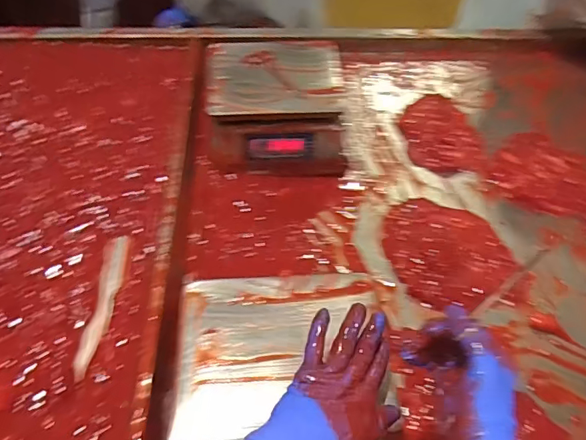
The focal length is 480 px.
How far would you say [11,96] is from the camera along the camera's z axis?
0.901m

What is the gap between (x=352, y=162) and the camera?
86.1 cm

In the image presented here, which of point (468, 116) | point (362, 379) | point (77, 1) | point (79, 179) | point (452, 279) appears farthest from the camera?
point (77, 1)

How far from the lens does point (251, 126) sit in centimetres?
77.5

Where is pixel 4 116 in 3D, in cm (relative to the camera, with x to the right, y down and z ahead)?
(-52.9, -19.0, 87.1)

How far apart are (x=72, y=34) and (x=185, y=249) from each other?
2.061 ft

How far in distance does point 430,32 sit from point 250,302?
0.892 meters

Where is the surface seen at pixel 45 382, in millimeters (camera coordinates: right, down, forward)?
(-306, 200, 589)

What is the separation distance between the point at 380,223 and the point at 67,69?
69.9 cm

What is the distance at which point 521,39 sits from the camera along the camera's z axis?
1.105m

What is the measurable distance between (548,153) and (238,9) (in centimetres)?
91.5

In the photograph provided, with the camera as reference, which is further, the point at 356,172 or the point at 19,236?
the point at 356,172

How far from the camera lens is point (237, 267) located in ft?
2.351

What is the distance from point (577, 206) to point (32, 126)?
964 millimetres

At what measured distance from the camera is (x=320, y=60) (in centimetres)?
85.3

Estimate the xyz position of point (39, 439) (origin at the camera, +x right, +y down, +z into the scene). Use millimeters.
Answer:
(-293, 254, 551)

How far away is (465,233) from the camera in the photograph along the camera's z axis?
0.765 metres

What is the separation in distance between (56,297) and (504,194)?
2.419 ft

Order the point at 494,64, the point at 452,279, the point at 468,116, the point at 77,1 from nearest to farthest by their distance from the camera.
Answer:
the point at 452,279
the point at 468,116
the point at 494,64
the point at 77,1

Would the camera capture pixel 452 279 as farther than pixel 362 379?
Yes

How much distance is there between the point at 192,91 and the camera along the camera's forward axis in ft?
2.925

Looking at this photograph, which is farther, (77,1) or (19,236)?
(77,1)

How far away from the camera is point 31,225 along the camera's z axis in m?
0.735
